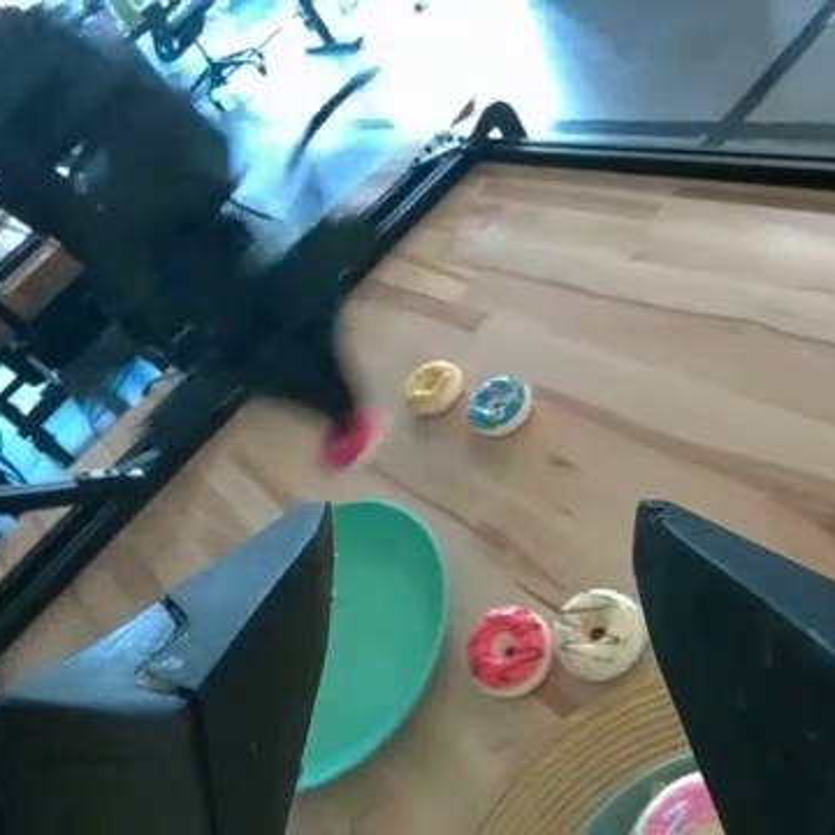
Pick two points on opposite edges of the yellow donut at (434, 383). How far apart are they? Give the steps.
Physical size ≈ 5.0 cm
Edge pixels: (406, 401), (462, 373)
Apparent size = √((462 − 406)² + (401 − 373)²) = 63 px
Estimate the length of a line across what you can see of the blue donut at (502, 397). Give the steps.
Physical size ≈ 4.4 cm
Edge pixels: (469, 404), (527, 404)
Apparent size = 527 − 469 = 58 px
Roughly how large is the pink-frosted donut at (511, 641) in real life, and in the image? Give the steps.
Physical size ≈ 4.8 cm
Edge pixels: (510, 606), (510, 696)
Apparent size = 696 − 606 = 90 px
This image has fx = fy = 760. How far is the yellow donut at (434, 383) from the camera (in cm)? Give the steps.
Depth = focal length × physical size ÷ apparent size = 760 × 5.0 ÷ 63 = 60.3 cm
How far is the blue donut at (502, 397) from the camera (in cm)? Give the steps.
Depth = focal length × physical size ÷ apparent size = 760 × 4.4 ÷ 58 = 57.7 cm
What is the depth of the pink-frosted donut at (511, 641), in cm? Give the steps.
Depth = focal length × physical size ÷ apparent size = 760 × 4.8 ÷ 90 = 40.5 cm
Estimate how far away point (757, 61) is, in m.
2.217
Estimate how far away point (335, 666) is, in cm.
48.2
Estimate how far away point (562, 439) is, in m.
0.514
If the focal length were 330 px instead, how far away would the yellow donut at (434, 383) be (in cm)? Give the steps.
Depth = focal length × physical size ÷ apparent size = 330 × 5.0 ÷ 63 = 26.2 cm
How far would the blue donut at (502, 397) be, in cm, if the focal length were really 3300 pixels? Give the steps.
Depth = focal length × physical size ÷ apparent size = 3300 × 4.4 ÷ 58 = 250.3 cm
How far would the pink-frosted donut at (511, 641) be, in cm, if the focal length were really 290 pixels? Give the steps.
Depth = focal length × physical size ÷ apparent size = 290 × 4.8 ÷ 90 = 15.5 cm
